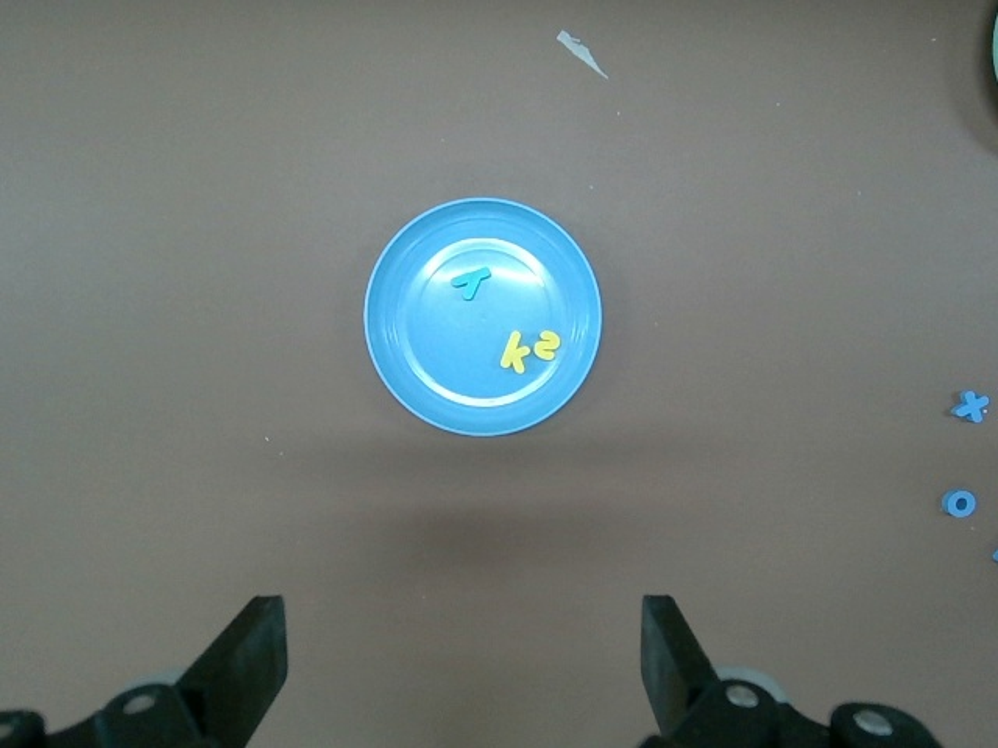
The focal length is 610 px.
The blue plate near 484,312: how wide? Report lengths in cm. No need to be exact. 20 cm
